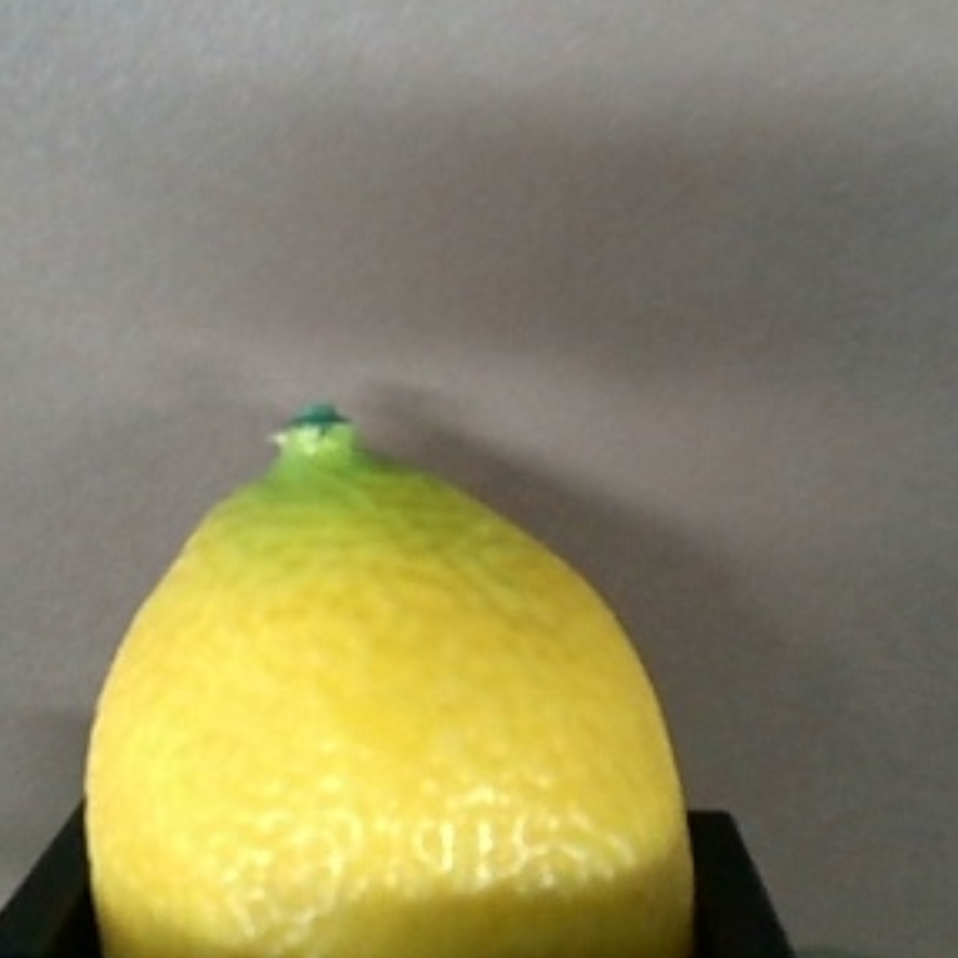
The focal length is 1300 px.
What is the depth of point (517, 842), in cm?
11.7
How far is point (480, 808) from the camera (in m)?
0.12
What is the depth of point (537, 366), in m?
0.16
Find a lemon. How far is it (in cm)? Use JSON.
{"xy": [386, 822], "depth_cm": 11.5}
